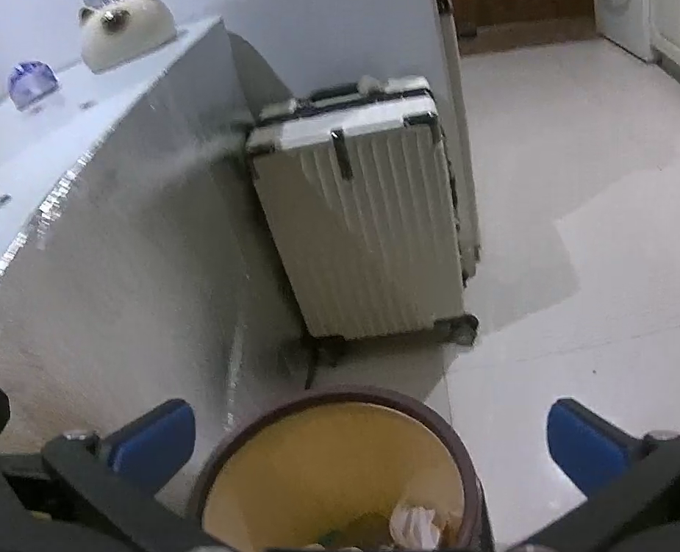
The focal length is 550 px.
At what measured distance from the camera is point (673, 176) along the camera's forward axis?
56.14 inches

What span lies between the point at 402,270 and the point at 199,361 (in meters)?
0.52

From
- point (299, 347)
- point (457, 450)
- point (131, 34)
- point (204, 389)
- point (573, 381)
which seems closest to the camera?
point (457, 450)

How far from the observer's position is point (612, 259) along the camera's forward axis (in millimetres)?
1241

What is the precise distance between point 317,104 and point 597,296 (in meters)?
0.76

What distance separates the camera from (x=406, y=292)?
1.10m

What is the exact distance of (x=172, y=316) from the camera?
1.992ft

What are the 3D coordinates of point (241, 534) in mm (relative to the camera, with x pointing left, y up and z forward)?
(98, -249, 482)

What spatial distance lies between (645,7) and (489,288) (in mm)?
1684

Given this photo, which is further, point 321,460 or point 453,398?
point 453,398

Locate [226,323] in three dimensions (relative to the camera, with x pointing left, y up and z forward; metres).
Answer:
(0.161, -0.067, 0.759)

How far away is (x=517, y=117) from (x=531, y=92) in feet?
0.87

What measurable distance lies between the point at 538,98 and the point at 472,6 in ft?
3.44

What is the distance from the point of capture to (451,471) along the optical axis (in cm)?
43.2

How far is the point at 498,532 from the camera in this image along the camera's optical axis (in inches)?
32.46

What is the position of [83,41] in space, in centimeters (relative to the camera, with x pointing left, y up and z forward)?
(45.2, 40.3, 81.5)

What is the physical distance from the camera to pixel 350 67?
1.03 m

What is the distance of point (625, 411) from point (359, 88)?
0.80m

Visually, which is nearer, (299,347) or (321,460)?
(321,460)

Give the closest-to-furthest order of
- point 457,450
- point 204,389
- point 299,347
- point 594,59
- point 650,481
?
point 650,481
point 457,450
point 204,389
point 299,347
point 594,59

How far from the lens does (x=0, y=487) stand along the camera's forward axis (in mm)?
65

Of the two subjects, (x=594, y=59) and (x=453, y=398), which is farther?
(x=594, y=59)

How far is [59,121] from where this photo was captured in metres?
0.65
